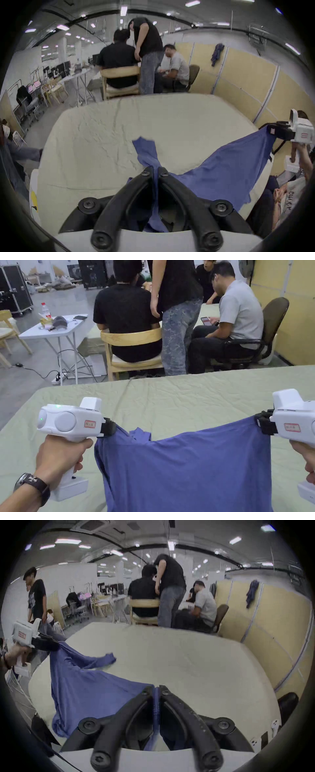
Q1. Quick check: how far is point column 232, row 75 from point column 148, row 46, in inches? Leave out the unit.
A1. 55.4

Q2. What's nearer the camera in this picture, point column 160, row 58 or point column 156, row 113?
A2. point column 156, row 113

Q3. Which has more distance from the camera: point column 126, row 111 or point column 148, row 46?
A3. point column 148, row 46

